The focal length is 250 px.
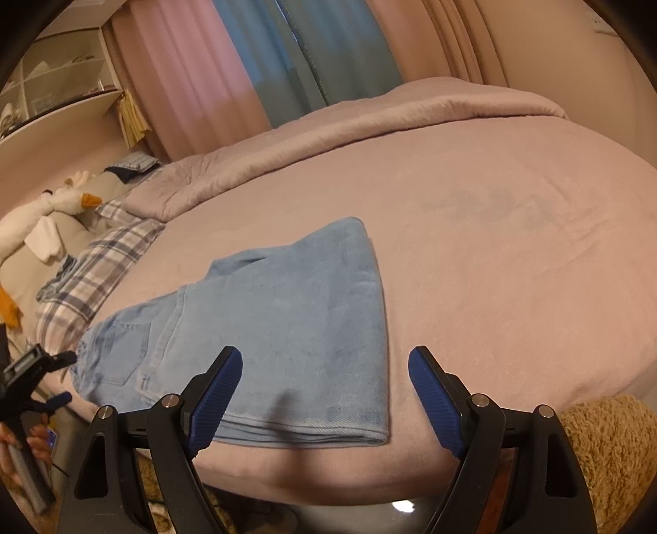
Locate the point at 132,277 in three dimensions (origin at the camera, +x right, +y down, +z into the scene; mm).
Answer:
(-518, -16, 526)

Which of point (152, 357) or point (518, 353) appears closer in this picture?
point (518, 353)

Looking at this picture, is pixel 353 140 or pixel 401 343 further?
pixel 353 140

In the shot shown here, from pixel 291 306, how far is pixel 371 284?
62mm

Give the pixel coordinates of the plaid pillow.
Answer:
(95, 267)

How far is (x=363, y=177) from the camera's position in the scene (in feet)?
1.22

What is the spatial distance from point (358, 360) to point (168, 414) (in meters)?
0.10

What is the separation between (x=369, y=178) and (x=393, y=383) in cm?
31.3

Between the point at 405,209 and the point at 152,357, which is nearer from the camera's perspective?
the point at 152,357

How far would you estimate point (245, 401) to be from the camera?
138mm

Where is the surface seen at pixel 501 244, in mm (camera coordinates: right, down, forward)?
(135, -30, 166)

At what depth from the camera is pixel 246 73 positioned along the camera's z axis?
101.7cm

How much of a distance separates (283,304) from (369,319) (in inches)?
2.83

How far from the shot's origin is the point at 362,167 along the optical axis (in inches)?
16.12

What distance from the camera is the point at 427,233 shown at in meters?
0.21

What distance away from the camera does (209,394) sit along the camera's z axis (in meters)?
0.07

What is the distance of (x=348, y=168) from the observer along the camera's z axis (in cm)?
43.4

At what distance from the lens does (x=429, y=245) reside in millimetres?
199
